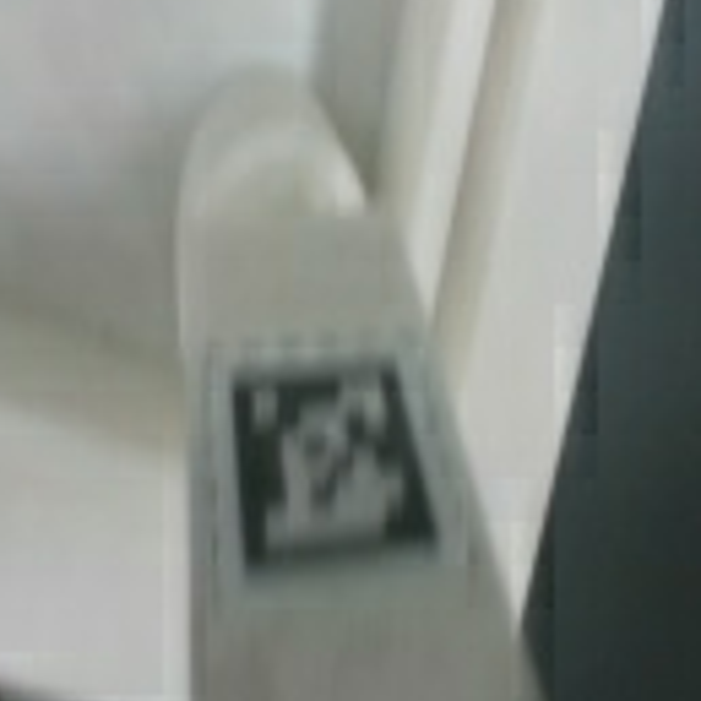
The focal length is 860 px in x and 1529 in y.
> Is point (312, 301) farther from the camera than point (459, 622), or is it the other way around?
point (312, 301)
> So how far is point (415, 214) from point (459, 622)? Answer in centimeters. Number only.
7.1
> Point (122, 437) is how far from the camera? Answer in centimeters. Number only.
13.4
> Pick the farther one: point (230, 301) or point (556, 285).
point (556, 285)
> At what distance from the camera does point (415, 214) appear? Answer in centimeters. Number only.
14.5
